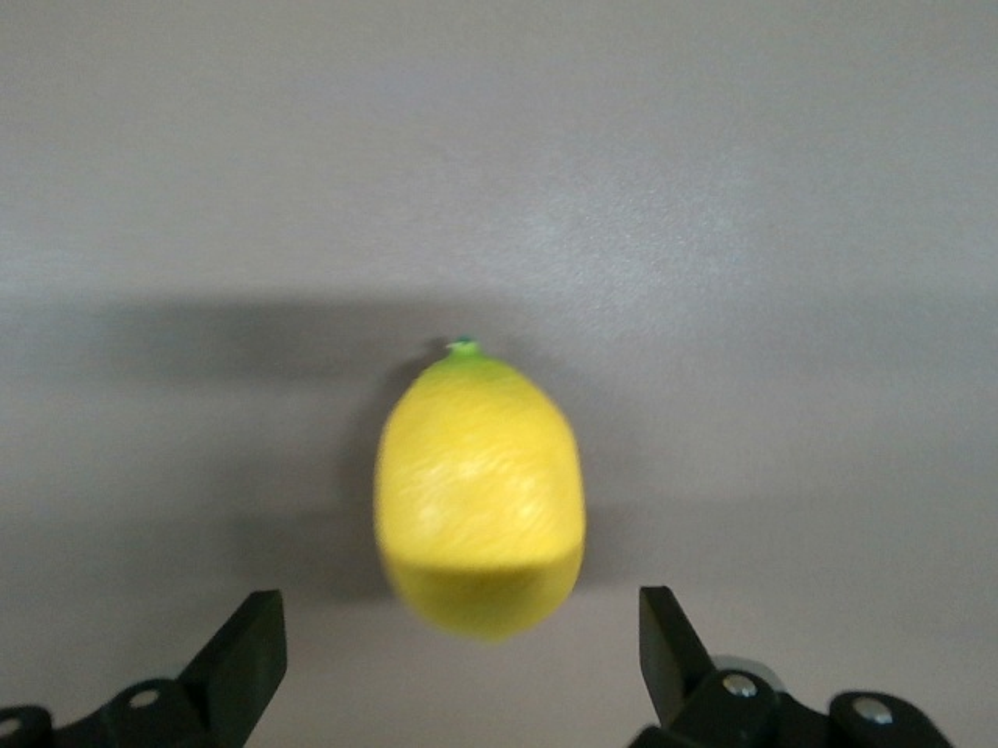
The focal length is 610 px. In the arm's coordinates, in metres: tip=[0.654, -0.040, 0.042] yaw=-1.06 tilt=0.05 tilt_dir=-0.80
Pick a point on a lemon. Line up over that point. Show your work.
Lemon: at (479, 513)
Going straight down, the gripper lands at: (463, 595)
Gap right in the image ≈ 0.005 m
Gap up in the image ≈ 0.027 m
Image right, in the arm's axes = (cos(yaw), sin(yaw)) = (cos(-1.06), sin(-1.06)) = (0.489, -0.872)
Image up, in the arm's axes = (-sin(yaw), cos(yaw)) = (0.872, 0.489)
Move = gap right × image right + gap up × image up = 0.005 × (0.489, -0.872) + 0.027 × (0.872, 0.489) = (0.026, 0.009) m
New position = tip + move = (0.654, -0.040) + (0.026, 0.009) = (0.680, -0.031) m
Length of the move = √(0.026² + 0.009²) = 0.028 m
Lined up to begin with (within 0.02 m)? 0.028 ≥ 0.02, so no
